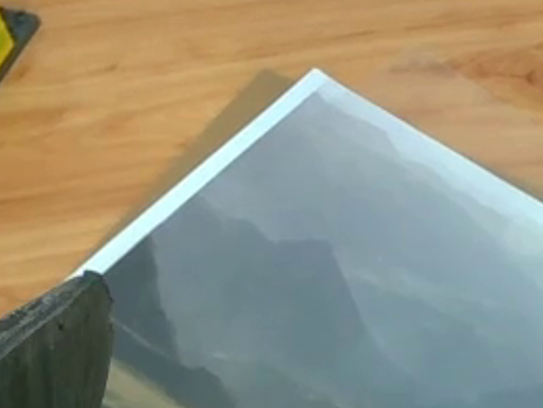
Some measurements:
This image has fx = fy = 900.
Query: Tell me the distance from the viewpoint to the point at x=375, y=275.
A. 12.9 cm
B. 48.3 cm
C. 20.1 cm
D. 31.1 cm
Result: B. 48.3 cm
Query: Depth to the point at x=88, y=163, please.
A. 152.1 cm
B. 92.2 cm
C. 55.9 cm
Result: C. 55.9 cm
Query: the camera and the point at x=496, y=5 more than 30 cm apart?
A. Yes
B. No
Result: A. Yes
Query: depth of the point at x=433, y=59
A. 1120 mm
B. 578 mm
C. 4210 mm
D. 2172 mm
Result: B. 578 mm
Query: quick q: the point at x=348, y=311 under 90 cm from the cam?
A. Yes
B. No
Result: A. Yes
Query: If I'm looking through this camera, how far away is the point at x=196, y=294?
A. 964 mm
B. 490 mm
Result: B. 490 mm
